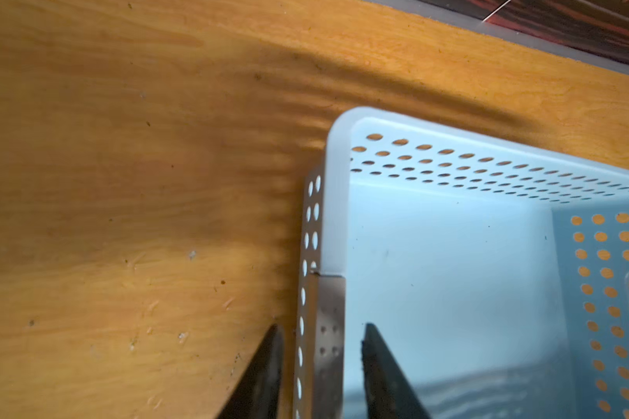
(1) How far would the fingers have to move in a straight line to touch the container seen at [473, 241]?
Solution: 18.6 cm
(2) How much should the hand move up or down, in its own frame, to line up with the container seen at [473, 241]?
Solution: down 5.1 cm
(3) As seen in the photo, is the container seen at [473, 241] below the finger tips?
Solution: no
